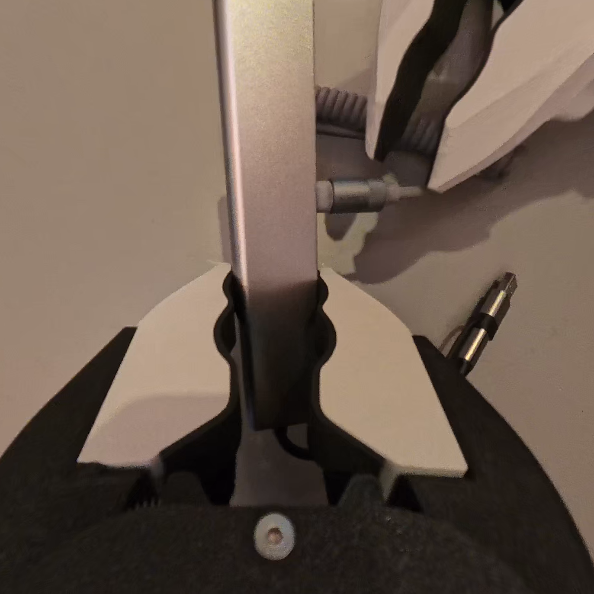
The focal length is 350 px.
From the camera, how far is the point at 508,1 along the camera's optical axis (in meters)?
0.130

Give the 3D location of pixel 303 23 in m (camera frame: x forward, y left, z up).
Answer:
(0.099, -0.002, 0.078)

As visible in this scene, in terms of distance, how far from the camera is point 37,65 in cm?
17.6

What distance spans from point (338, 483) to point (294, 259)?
0.373 feet

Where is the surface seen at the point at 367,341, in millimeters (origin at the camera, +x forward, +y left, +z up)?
(92, -18, -12)

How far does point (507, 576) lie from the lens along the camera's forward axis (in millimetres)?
48

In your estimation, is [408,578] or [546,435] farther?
[546,435]

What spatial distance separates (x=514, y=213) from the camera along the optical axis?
0.201 metres

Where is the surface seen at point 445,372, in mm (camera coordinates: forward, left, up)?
(84, -35, -18)

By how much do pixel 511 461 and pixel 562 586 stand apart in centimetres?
1.9

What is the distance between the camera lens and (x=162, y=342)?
0.283ft

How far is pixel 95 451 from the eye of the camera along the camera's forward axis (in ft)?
0.202

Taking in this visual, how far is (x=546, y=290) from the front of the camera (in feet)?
0.648

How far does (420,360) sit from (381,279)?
0.104 m

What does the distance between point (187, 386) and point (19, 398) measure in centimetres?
13.7

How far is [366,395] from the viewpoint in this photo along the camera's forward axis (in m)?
0.077

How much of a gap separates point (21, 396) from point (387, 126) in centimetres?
19.6

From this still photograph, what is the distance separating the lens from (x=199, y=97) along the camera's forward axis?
186 millimetres

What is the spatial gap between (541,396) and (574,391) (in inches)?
0.75

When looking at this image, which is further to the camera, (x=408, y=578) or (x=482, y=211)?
(x=482, y=211)
